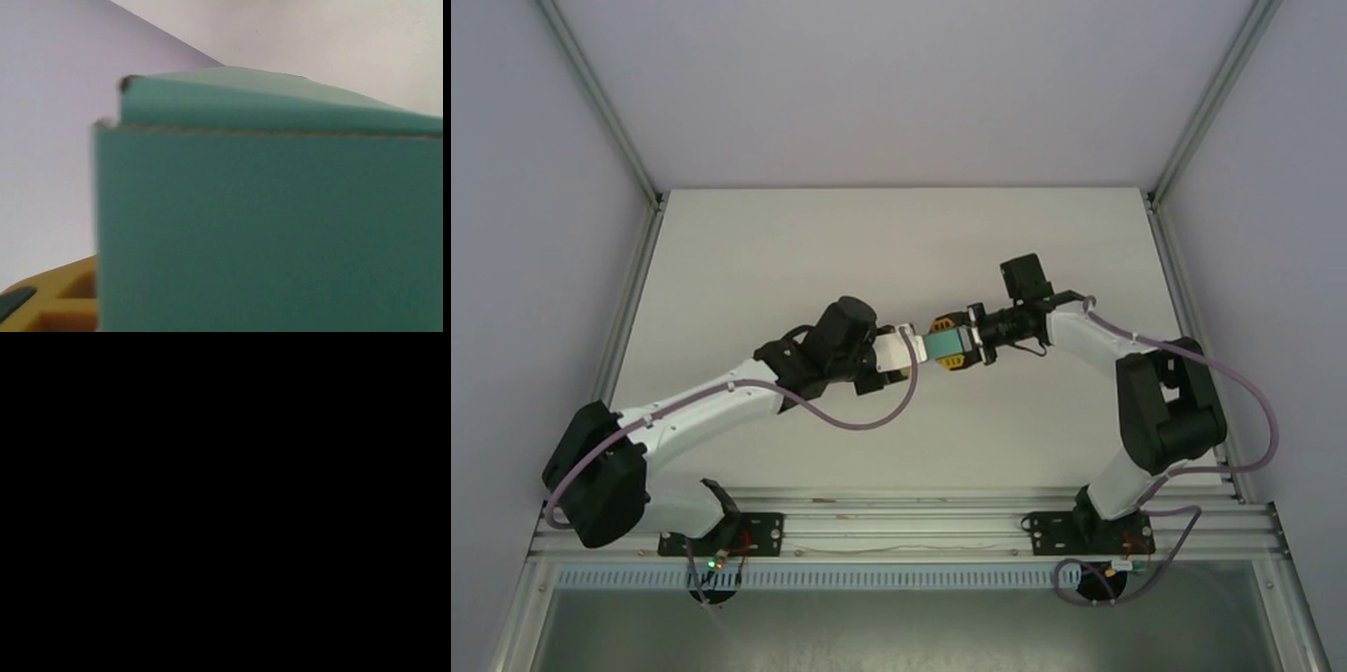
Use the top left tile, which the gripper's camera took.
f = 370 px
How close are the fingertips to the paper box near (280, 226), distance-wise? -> My estimate: 51 mm.
